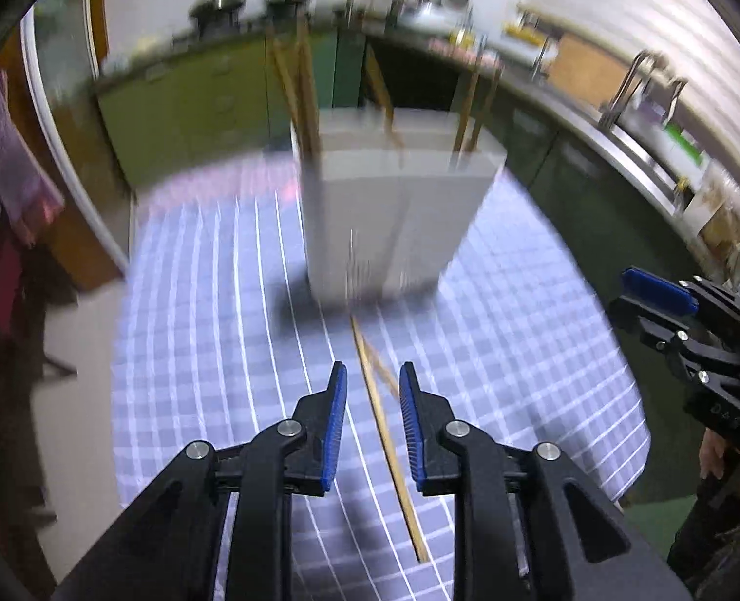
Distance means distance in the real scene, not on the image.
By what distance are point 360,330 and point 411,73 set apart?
44.83 inches

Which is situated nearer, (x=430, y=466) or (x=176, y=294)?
(x=430, y=466)

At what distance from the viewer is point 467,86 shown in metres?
0.766

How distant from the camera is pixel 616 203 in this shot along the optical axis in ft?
1.764

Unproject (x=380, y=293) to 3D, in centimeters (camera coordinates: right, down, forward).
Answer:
(1.1, -0.7, 30.0)

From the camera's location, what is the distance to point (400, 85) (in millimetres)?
1015

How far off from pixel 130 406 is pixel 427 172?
1.065 feet

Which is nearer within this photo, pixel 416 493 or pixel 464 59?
pixel 416 493

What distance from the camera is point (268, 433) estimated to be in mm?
75

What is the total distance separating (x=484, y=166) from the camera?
0.587ft

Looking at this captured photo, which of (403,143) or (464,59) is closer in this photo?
(403,143)

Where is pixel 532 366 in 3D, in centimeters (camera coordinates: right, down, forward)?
(17.3, 7.0, 28.0)

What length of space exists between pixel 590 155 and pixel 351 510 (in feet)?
2.827

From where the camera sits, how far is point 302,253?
0.319 m

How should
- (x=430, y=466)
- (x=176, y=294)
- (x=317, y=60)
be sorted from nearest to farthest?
(x=430, y=466), (x=176, y=294), (x=317, y=60)

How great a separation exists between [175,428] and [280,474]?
22.1cm

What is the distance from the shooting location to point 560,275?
355 millimetres

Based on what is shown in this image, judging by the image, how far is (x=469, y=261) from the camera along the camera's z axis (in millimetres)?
343

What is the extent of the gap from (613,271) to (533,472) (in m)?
0.846

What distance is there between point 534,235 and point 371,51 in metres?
1.229

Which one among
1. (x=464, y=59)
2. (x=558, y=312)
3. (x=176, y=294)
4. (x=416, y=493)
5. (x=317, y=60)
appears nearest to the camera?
(x=416, y=493)

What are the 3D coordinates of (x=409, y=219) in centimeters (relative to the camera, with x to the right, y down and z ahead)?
(2.9, -5.9, 21.2)

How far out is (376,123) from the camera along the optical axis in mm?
194
